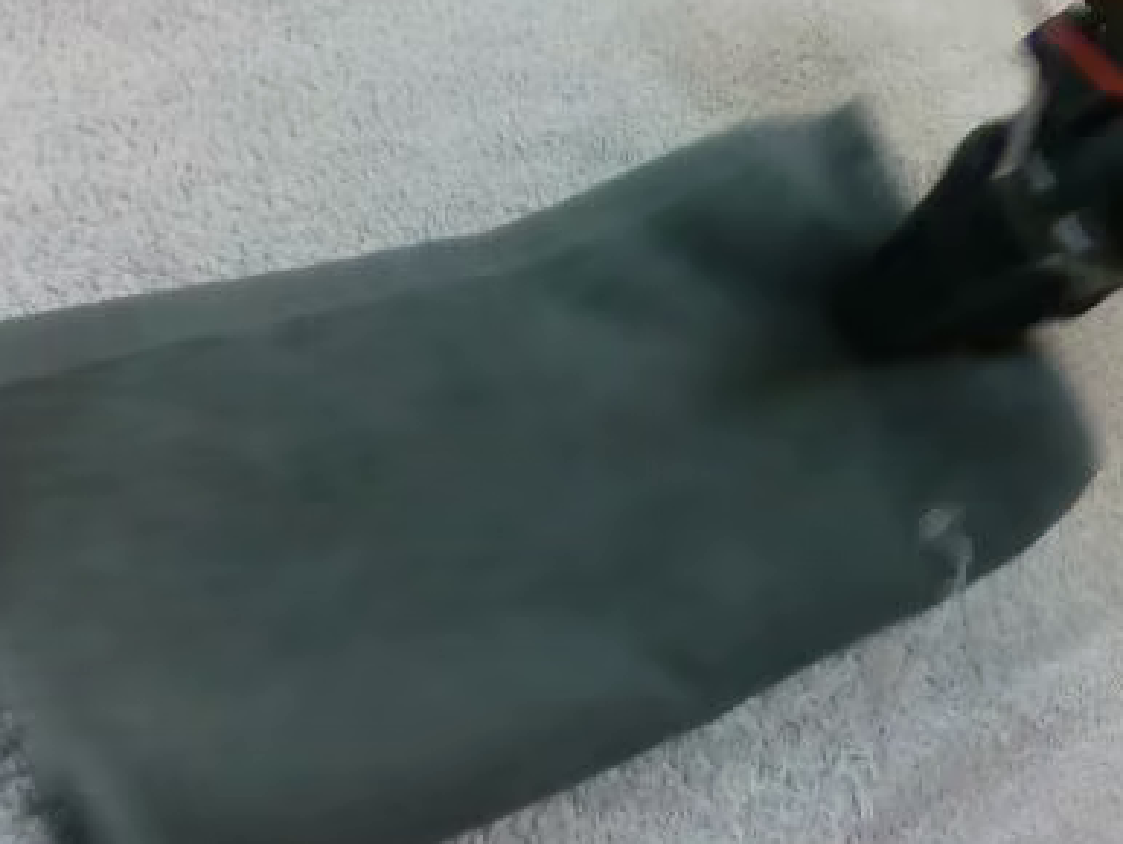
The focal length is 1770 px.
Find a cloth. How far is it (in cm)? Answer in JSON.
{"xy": [330, 563], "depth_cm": 38.5}
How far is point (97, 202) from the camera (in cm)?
39.5
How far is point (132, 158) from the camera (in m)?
0.41
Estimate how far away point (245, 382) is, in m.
0.39
